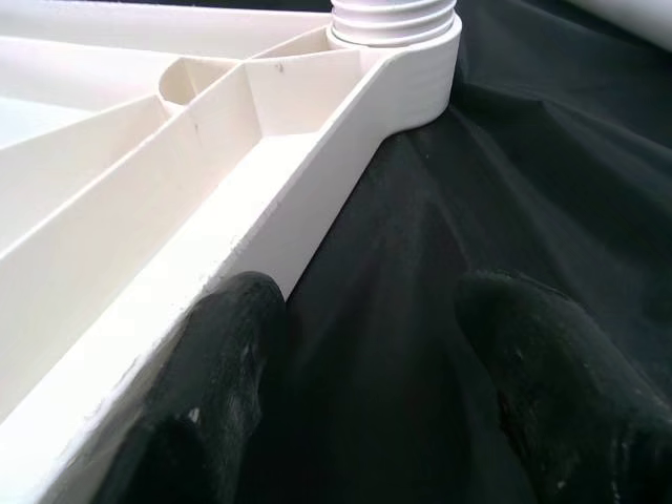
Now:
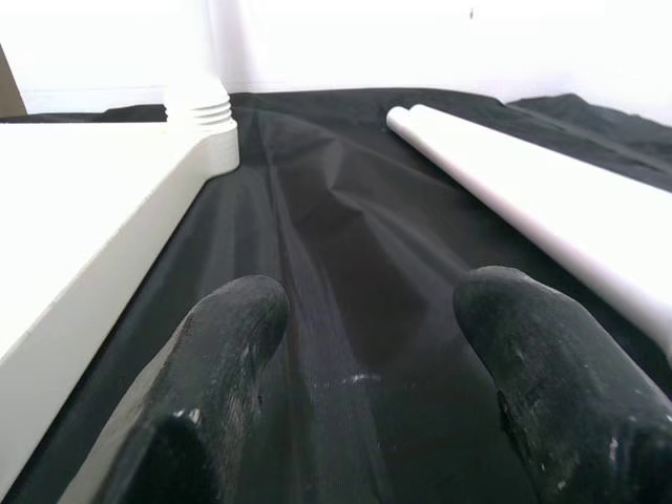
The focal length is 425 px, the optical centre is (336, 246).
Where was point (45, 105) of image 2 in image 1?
out of view
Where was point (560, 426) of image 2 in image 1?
on the gripper
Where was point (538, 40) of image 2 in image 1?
out of view
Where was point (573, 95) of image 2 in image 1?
out of view
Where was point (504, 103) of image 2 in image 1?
out of view
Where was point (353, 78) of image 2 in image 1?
out of view
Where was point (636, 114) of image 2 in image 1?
out of view
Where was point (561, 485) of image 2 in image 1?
on the gripper
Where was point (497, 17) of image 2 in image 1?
out of view
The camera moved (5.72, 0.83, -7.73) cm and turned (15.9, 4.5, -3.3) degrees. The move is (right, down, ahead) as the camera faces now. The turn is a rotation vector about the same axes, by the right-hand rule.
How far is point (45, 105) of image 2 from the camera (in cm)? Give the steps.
Match in image 1: out of view, so can't triangulate
Depth: about 38.7 cm
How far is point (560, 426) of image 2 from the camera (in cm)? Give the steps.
Match in image 1: it moves with the camera, so can't triangulate
Depth: about 6.2 cm
